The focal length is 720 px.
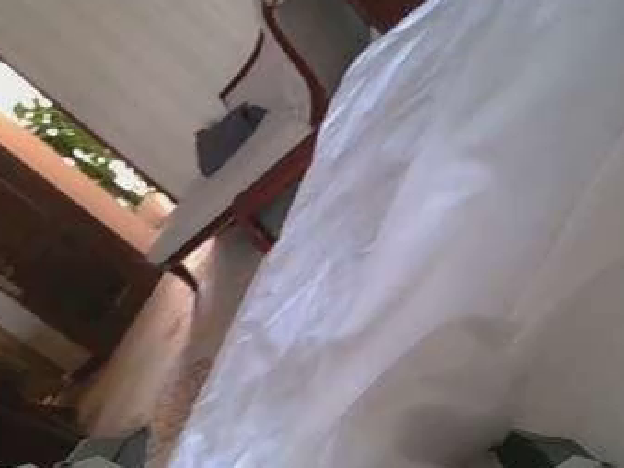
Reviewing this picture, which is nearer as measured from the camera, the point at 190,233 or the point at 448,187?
the point at 448,187

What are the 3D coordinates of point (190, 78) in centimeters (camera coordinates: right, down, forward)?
(-67.3, -85.5, 400.8)

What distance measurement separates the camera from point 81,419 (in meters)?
4.274

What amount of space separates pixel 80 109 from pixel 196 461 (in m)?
3.894

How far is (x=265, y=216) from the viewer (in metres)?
2.157

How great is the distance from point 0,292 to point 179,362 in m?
1.759

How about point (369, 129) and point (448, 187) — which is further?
point (369, 129)

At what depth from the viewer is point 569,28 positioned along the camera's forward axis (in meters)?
0.374

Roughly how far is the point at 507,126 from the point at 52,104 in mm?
4484

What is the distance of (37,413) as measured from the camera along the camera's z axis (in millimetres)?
3391

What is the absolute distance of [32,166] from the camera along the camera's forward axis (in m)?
4.954

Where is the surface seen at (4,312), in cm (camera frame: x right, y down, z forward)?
(-205.0, 52.2, 471.0)

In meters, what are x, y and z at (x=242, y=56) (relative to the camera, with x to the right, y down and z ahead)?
(-0.371, -0.930, 3.833)

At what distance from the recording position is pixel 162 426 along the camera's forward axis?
300.9 centimetres

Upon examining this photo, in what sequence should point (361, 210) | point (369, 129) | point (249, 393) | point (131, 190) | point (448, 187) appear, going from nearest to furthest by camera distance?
point (448, 187) < point (249, 393) < point (361, 210) < point (369, 129) < point (131, 190)

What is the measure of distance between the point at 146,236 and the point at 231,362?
14.860ft

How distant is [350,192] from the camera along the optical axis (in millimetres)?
1079

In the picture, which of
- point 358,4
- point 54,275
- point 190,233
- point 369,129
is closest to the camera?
point 369,129

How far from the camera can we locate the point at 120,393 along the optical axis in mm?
3967

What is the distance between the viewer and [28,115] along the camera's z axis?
195.59 inches

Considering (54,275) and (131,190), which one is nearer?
(54,275)

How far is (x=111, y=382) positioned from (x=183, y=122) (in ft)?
5.293

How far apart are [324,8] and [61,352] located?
302.1cm
